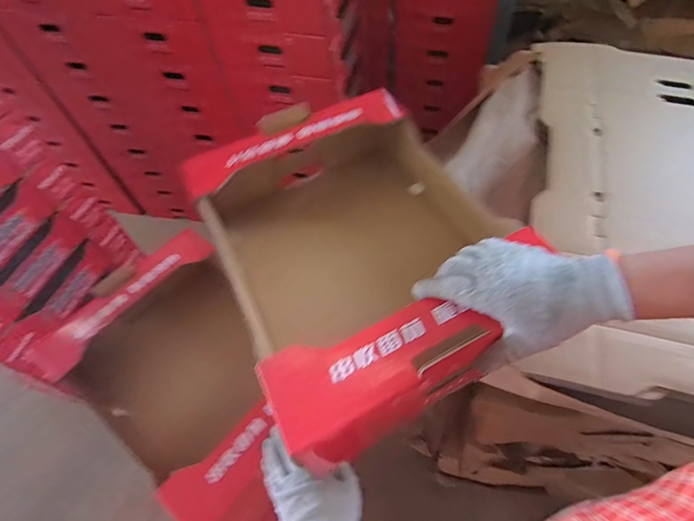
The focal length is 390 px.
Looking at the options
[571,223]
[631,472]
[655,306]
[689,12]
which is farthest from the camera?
[689,12]

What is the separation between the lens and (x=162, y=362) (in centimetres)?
77.4

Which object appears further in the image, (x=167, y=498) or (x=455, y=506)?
(x=455, y=506)

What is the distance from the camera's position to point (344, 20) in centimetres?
97.3

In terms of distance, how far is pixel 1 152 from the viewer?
2.569ft

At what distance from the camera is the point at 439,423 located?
103.3 centimetres

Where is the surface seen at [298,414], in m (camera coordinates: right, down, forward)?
(-0.037, 0.121, 0.311)

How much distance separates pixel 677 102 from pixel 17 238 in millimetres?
1324

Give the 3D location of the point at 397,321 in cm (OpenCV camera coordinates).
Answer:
(4.6, 5.3, 34.3)

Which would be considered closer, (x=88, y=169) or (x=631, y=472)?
(x=631, y=472)

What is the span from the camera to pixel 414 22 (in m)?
1.201

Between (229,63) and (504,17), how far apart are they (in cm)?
113.1

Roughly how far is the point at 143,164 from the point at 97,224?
484mm

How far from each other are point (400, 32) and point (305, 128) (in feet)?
2.984

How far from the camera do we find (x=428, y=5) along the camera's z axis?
1.151 meters

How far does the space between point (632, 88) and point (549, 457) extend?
80.3 cm

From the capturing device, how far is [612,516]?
233 millimetres

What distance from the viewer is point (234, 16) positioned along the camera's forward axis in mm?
891

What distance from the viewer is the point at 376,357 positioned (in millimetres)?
327

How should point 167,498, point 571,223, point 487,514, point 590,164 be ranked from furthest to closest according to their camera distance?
point 487,514, point 590,164, point 571,223, point 167,498

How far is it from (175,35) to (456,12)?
77.5 cm

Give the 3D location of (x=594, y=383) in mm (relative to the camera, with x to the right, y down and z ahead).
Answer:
(287, 142, 435)

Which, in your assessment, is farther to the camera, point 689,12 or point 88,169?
point 689,12
